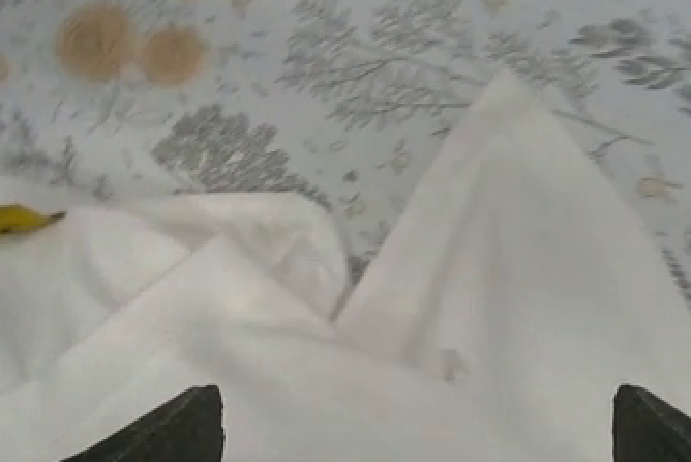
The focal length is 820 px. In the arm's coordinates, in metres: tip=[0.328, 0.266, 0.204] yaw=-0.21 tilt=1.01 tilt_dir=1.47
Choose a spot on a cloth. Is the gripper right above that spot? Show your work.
Cloth: at (418, 425)
Spot straight below the gripper: (483, 408)
Offset right in the picture ≈ -0.021 m
Offset up in the picture ≈ -0.007 m
Picture right, in the arm's axes = (cos(yaw), sin(yaw)) = (cos(-0.21), sin(-0.21)) = (0.978, -0.208)
Picture up, in the arm's axes = (-sin(yaw), cos(yaw)) = (0.208, 0.978)
Move = offset right × picture right + offset up × picture up = -0.021 × (0.978, -0.208) + (-0.007) × (0.208, 0.978) = (-0.022, -0.002) m
Target = tip + move = (0.328, 0.266) + (-0.022, -0.002) = (0.306, 0.264) m
Distance to move = √((-0.022)² + (-0.002)²) = 0.022 m
Lined up (within 0.02 m)? 0.022 ≥ 0.02, so no
